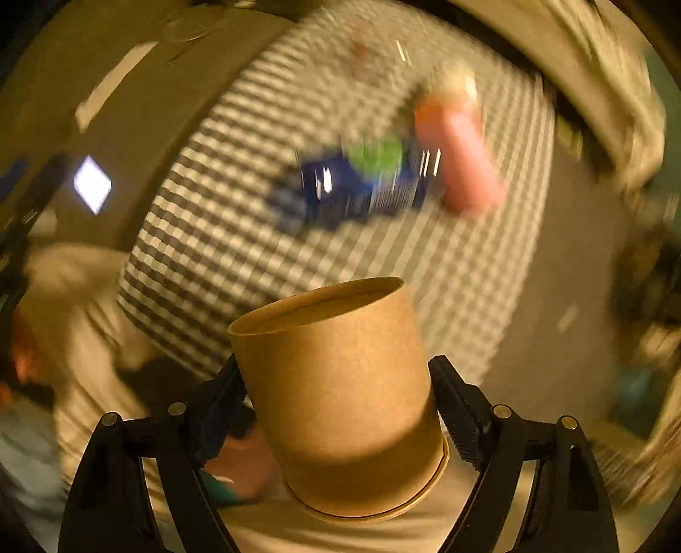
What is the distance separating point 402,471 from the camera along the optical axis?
2.79 inches

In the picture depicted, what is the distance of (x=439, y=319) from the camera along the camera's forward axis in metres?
0.242

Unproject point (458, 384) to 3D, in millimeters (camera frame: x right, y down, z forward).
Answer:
(42, 35, 81)

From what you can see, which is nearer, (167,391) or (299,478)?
(299,478)

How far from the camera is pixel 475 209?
0.678ft

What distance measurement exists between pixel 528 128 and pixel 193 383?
0.526 meters

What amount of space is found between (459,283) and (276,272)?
17.5 centimetres

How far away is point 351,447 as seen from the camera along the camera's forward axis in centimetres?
6.8

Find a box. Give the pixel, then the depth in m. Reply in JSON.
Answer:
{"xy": [340, 397], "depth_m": 0.067}

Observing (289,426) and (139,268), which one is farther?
(139,268)

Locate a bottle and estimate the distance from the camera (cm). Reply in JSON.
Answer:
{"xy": [464, 156], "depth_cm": 18.4}

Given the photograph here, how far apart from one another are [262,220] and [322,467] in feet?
0.662

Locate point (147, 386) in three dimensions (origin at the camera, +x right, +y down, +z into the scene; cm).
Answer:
(-21.2, 11.2, 21.6)

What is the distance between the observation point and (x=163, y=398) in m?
0.219

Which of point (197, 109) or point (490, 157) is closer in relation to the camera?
point (490, 157)

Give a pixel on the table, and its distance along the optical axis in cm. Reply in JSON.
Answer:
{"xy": [256, 238], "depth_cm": 22.2}

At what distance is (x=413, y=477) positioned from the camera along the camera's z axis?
73 mm

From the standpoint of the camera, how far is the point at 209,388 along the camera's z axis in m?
0.075

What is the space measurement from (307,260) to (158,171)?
0.680 ft

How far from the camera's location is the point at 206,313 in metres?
0.219
